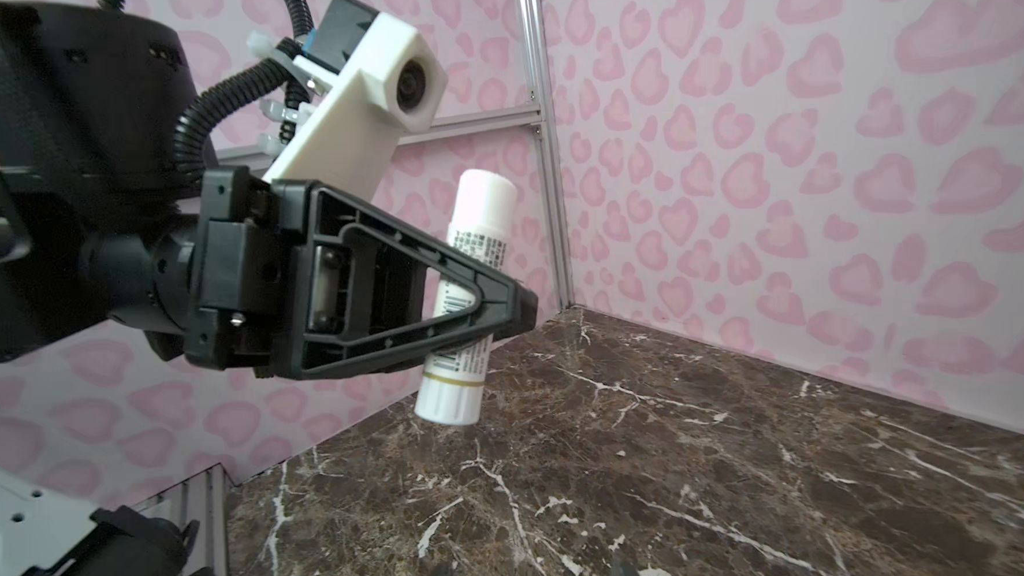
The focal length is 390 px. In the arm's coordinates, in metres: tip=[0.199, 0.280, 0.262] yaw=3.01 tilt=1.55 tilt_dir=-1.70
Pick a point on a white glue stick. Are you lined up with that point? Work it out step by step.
White glue stick: pixel (449, 396)
Where the gripper would land if it went straight down: below the picture
Gap right in the picture ≈ -0.028 m
Gap up in the picture ≈ 0.058 m
Picture right, in the arm's axes = (cos(yaw), sin(yaw)) = (cos(3.01), sin(3.01)) = (-0.991, 0.131)
Picture up, in the arm's axes = (-sin(yaw), cos(yaw)) = (-0.131, -0.991)
Move = gap right × picture right + gap up × picture up = -0.028 × (-0.991, 0.131) + 0.058 × (-0.131, -0.991) = (0.020, -0.061) m
Target = tip + move = (0.199, 0.280) + (0.020, -0.061) = (0.219, 0.219) m
Distance to move = √(0.020² + (-0.061)²) = 0.064 m
Lined up (within 0.02 m)? 0.064 ≥ 0.02, so no
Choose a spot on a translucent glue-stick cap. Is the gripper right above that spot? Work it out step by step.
Translucent glue-stick cap: pixel (488, 194)
Where the gripper would land if it went straight down: below the picture
Gap right in the picture ≈ -0.002 m
Gap up in the picture ≈ 0.094 m
Picture right, in the arm's axes = (cos(yaw), sin(yaw)) = (cos(3.01), sin(3.01)) = (-0.991, 0.131)
Picture up, in the arm's axes = (-sin(yaw), cos(yaw)) = (-0.131, -0.991)
Move = gap right × picture right + gap up × picture up = -0.002 × (-0.991, 0.131) + 0.094 × (-0.131, -0.991) = (-0.010, -0.093) m
Target = tip + move = (0.199, 0.280) + (-0.010, -0.093) = (0.189, 0.187) m
Distance to move = √((-0.010)² + (-0.093)²) = 0.094 m
Lined up (within 0.02 m)? 0.094 ≥ 0.02, so no
